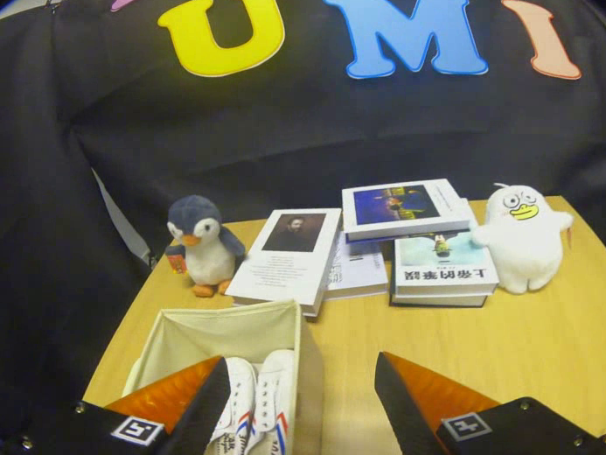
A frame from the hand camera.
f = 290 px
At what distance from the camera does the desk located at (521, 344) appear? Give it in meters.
0.319
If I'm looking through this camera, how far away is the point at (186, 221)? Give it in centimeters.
48.1
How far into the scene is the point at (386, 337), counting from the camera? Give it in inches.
16.4
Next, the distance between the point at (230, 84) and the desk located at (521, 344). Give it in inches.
35.3
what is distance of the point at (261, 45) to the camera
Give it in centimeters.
57.2
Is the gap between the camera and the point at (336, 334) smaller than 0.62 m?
yep
